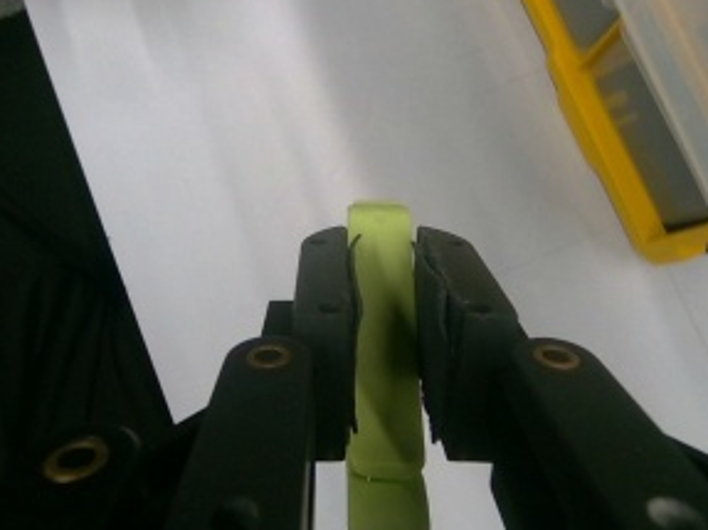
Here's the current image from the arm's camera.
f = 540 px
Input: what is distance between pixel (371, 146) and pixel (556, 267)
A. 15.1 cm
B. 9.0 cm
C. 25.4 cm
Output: A
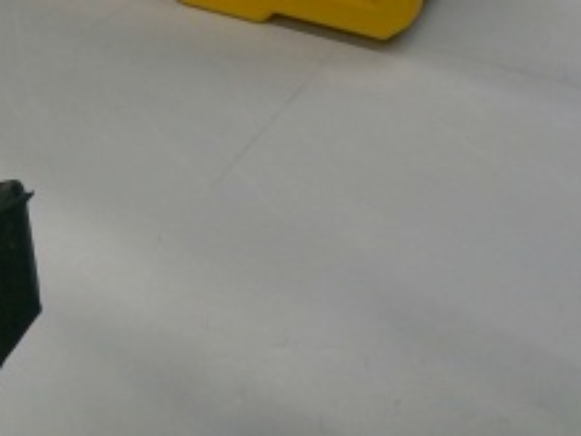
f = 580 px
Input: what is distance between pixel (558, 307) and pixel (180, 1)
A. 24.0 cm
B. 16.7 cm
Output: A
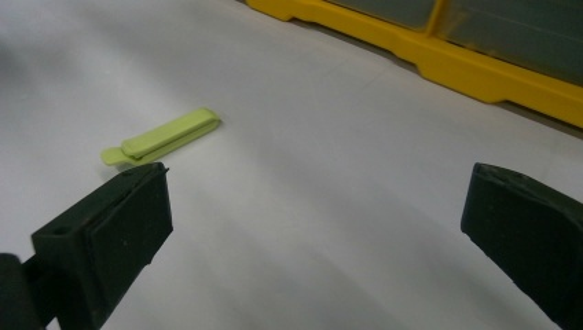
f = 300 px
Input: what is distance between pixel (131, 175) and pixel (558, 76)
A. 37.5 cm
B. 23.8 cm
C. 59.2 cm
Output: B
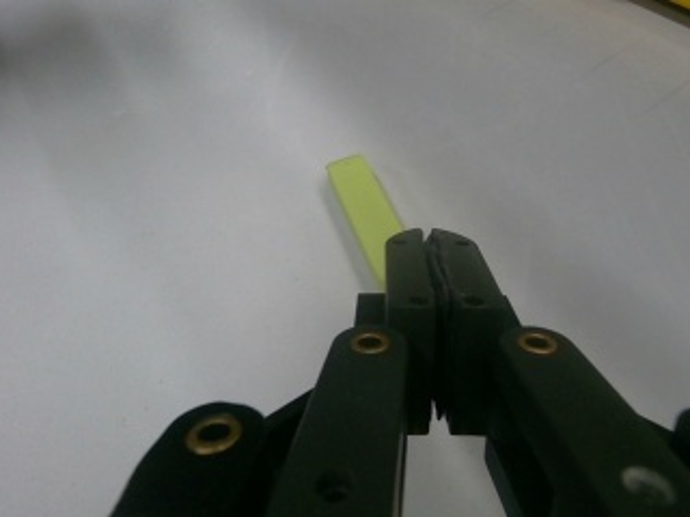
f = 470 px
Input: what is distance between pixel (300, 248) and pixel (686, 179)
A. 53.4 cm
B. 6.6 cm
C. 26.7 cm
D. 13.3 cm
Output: D
